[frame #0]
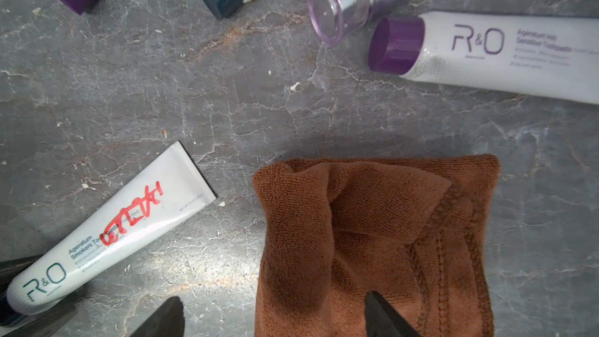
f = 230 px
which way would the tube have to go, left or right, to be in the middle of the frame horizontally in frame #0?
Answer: left
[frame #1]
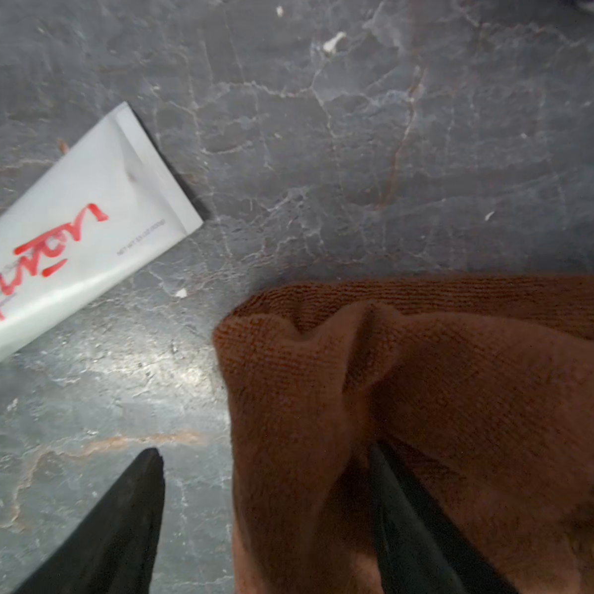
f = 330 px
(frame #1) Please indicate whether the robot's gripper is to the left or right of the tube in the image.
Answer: right
